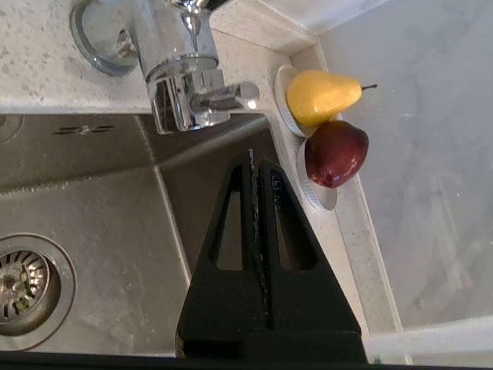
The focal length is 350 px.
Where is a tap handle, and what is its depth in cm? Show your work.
Position in the image: (231, 97)
Edges: (192, 98), (259, 95)
Span in pixels = sqrt((259 - 192)**2 + (98 - 95)**2) = 67 px
Actual span ~ 3.9 cm
Depth = focal length * actual span / span in pixels = 350 * 3.9 / 67 = 20.4 cm
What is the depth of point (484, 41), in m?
0.423
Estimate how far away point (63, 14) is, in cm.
22.8
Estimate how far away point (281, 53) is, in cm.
50.9
